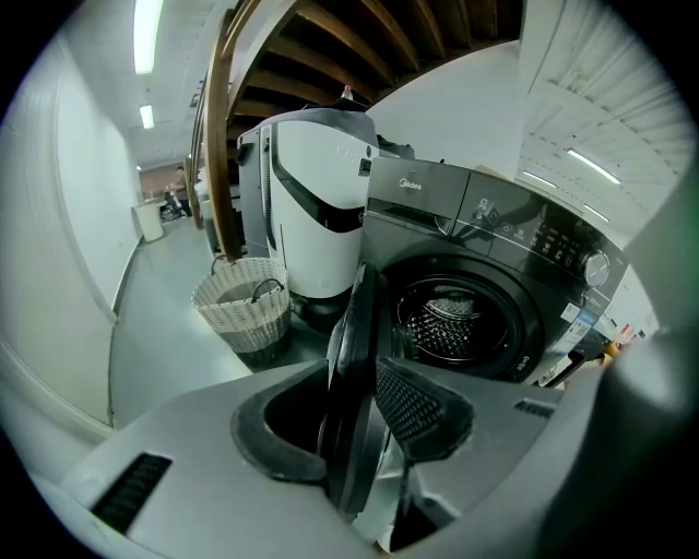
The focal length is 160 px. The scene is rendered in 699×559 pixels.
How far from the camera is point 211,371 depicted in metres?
0.680

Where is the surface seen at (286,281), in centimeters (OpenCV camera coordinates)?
(-26.3, 0.9, 65.0)

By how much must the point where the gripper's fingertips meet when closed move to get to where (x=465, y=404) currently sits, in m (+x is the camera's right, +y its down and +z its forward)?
(0.032, -0.010, -0.068)

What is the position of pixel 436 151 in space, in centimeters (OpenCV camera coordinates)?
(76.0, -114.1, 115.6)

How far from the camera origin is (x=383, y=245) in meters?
0.380

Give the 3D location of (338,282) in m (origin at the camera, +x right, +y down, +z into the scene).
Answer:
(-0.062, 0.016, 0.795)

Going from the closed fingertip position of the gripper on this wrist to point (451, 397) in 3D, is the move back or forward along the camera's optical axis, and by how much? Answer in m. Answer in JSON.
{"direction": "back", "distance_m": 0.061}

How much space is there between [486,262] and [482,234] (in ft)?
0.176

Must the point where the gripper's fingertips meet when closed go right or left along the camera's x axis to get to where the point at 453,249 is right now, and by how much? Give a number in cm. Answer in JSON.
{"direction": "right", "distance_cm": 18.7}

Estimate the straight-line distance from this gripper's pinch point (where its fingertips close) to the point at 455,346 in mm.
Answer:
733

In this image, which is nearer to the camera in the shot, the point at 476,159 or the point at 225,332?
the point at 225,332

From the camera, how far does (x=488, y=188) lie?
0.206 m

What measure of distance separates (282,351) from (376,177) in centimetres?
84.9

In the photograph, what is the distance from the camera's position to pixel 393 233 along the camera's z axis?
0.349 metres

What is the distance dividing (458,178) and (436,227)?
97mm

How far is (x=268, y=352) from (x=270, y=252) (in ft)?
1.579

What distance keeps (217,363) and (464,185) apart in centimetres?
124.5

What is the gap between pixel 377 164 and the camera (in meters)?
0.312

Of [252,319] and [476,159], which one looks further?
[476,159]

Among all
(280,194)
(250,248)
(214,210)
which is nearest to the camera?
(280,194)

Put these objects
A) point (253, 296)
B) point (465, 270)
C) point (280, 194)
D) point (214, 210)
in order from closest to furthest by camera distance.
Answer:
point (465, 270)
point (253, 296)
point (280, 194)
point (214, 210)

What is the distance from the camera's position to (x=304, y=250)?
0.684 metres

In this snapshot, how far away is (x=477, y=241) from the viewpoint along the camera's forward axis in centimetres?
24.9

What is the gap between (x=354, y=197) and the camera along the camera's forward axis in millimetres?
666

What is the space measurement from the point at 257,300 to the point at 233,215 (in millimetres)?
1070

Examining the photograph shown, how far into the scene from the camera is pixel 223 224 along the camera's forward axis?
111.1 centimetres

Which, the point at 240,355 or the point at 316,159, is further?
the point at 240,355
